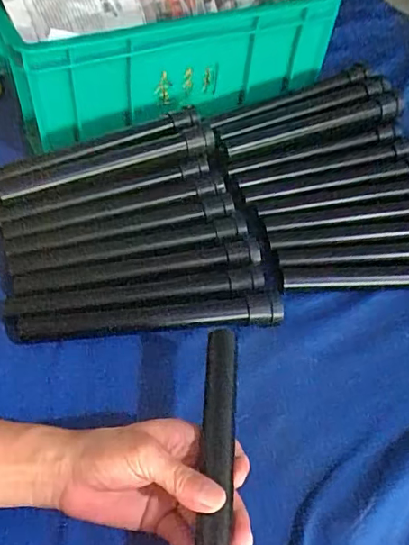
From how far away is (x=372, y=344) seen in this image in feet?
1.646

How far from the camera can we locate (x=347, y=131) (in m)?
0.683

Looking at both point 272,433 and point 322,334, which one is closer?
point 272,433

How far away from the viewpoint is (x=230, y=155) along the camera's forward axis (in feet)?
2.088

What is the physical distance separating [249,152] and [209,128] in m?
0.055

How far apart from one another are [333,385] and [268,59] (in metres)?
0.435

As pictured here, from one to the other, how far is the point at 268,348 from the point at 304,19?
423mm

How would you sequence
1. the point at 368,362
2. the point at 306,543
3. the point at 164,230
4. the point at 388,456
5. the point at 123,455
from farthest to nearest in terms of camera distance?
the point at 164,230, the point at 368,362, the point at 388,456, the point at 306,543, the point at 123,455

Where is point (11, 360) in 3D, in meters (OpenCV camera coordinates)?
(-0.185, 0.085, 0.489)

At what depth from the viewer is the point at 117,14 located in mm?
601

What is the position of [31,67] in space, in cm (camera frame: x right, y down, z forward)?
(-17.3, -20.3, 54.5)

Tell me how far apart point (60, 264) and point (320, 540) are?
0.346 meters

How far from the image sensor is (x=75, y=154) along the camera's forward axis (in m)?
0.588

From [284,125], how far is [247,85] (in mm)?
92

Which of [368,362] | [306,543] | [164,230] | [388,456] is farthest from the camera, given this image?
[164,230]

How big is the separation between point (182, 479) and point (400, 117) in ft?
1.833

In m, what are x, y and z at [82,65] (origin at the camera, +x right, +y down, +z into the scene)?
(-0.126, -0.212, 0.565)

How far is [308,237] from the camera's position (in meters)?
0.572

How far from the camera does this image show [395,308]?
1.742ft

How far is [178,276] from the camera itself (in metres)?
0.524

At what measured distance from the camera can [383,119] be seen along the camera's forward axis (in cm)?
69.1

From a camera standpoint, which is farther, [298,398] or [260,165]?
[260,165]

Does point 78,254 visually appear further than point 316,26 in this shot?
No
